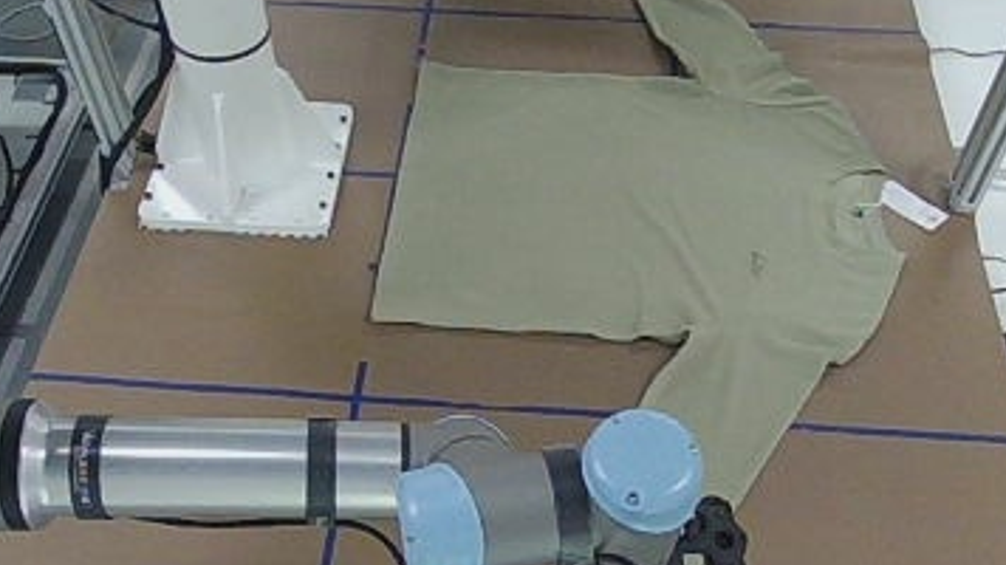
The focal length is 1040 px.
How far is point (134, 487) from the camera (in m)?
0.74
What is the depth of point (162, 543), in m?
1.14
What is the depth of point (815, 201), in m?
1.45
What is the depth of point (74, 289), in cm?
134.5
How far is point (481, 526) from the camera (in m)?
0.65
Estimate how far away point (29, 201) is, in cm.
248.9
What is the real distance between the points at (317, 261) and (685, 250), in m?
0.49
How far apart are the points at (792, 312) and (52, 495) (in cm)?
93.1
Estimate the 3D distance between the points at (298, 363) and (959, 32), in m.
1.37
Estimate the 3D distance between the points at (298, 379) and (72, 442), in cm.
54.1
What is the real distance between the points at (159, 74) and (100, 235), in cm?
22.7
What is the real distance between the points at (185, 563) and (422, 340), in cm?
39.8
